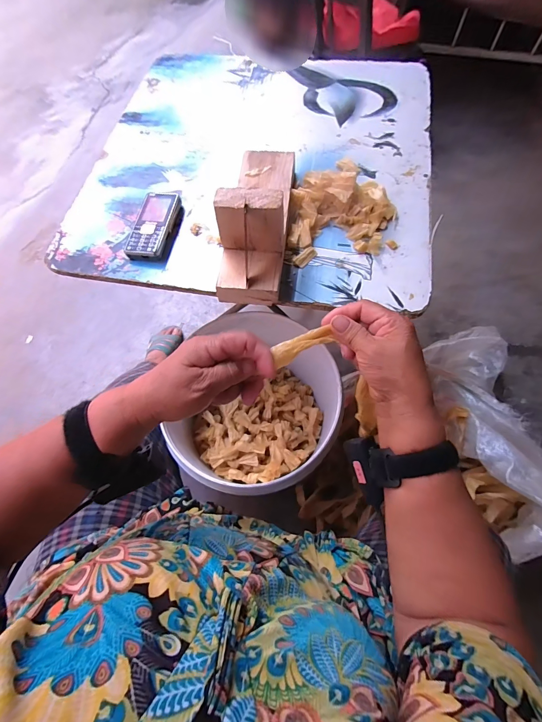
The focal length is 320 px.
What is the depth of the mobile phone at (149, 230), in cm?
50.4
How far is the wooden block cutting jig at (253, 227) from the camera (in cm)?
44.7
